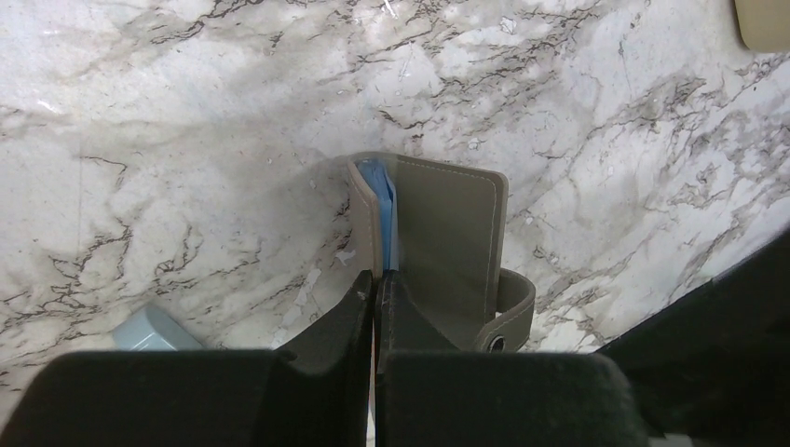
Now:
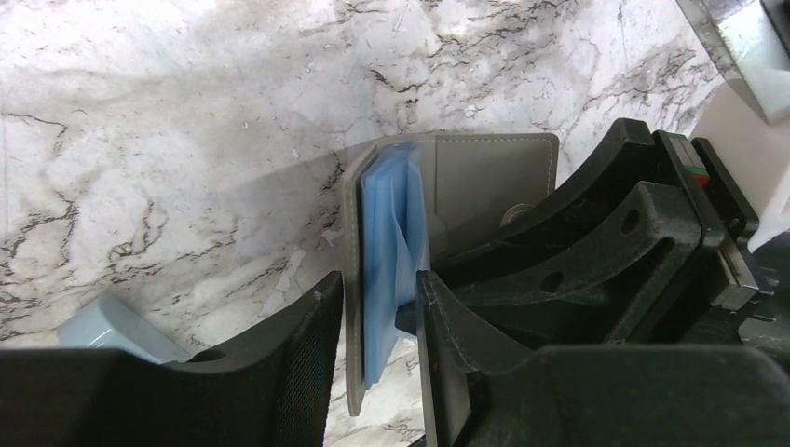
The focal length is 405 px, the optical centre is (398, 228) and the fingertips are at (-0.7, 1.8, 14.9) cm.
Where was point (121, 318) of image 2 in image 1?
[163, 325]
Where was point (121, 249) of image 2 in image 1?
[165, 265]
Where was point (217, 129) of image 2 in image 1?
[246, 165]
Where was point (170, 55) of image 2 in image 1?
[209, 105]
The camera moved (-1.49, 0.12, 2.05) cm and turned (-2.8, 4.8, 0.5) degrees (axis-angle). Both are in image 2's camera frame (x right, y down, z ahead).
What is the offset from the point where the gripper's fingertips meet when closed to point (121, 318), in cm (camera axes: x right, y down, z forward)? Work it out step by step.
Match in image 1: (163, 325)
Lens distortion: small
Without the rotation = (163, 325) rotated by (2.8, -4.8, -0.5) degrees = (119, 311)
Shift in y = 311 - 318 = -7 px, too small to triangulate
Estimated depth ~ 14.8 cm
Right of the camera ~ -10.3 cm
Down from the camera ~ 3.3 cm
From the fingertips = (right, down, depth) - fingertips = (-10.3, 3.3, 14.8) - (-0.7, 1.8, 14.9) = (-9.6, 1.5, -0.1) cm
Between the fingers? no
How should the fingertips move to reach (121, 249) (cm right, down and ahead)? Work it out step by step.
Match in image 1: (165, 265)
Lens distortion: small
Without the rotation = (165, 265) rotated by (2.8, -4.8, -0.5) degrees = (119, 249)
Shift in x = 119 - 121 = -2 px, too small to triangulate
Estimated depth ~ 15.3 cm
Right of the camera = (x - centre x) * depth / focal length = (121 - 398) * 15.3 / 405 = -10.5 cm
Down from the camera = (y - centre y) * depth / focal length = (249 - 228) * 15.3 / 405 = 0.8 cm
From the fingertips = (right, down, depth) - fingertips = (-10.5, 0.8, 15.3) - (-0.7, 1.8, 14.9) = (-9.8, -1.0, 0.4) cm
Between the fingers? no
